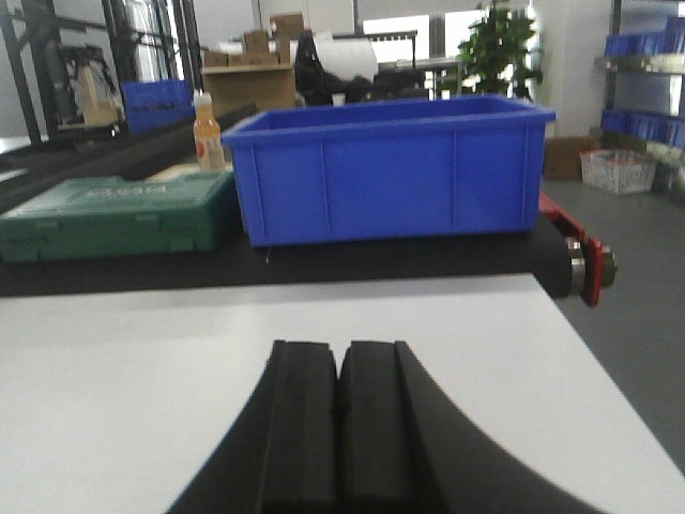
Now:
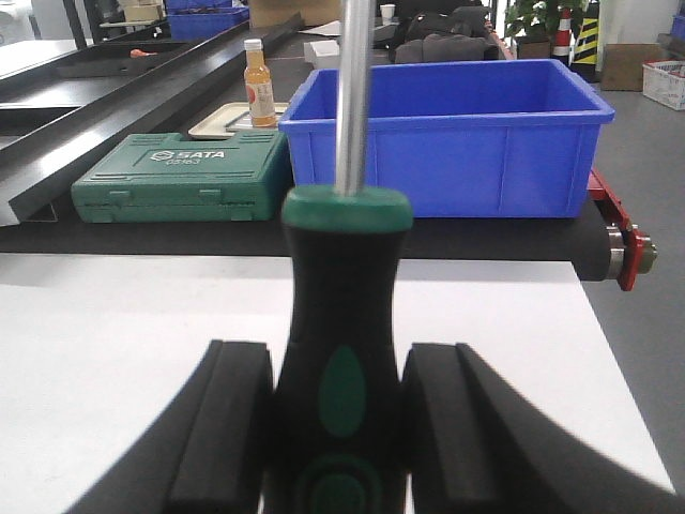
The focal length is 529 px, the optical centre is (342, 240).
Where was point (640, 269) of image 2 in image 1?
[603, 281]
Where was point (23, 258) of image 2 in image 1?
out of view
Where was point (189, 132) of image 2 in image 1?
hidden
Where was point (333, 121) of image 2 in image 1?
[278, 131]
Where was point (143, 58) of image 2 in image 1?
[97, 144]
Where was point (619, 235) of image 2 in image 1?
[577, 247]
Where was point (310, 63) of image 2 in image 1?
hidden
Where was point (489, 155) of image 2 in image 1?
[439, 166]
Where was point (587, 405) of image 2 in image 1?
[567, 393]
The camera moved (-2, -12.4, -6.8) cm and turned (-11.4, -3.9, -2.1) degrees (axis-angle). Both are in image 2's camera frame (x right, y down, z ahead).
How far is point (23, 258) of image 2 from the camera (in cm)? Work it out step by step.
Match in image 1: out of view, so can't triangulate
Depth by eye ≈ 92.1 cm
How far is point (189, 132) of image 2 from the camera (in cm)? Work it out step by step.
Match in image 1: hidden, so can't triangulate
Depth by eye ≈ 127.2 cm
